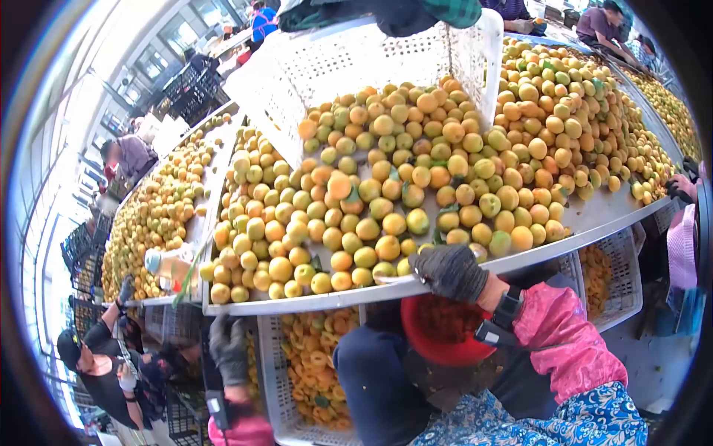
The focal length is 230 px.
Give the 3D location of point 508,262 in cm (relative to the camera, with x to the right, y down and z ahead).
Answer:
(24.0, 4.2, 32.8)

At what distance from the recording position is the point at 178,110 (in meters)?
1.49

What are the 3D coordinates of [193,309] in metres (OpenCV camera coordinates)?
(-1.037, 0.435, 1.047)

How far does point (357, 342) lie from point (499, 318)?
23.5 cm

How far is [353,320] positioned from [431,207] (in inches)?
14.64

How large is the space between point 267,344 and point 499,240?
708mm

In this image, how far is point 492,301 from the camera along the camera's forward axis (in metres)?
0.30

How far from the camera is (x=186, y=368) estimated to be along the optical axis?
733 millimetres

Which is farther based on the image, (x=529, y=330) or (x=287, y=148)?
(x=287, y=148)

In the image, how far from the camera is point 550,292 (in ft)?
0.78

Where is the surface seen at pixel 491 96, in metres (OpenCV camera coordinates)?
(0.282, -0.314, 0.381)

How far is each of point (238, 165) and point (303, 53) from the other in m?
0.37

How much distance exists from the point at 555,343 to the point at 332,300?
39.1cm

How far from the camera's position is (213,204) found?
0.62 metres

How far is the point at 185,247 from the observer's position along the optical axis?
62.7 cm

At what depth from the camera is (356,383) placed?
0.34 metres

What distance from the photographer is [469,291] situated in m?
0.31

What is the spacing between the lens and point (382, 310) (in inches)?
22.26

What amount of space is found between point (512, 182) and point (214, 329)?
2.194 feet
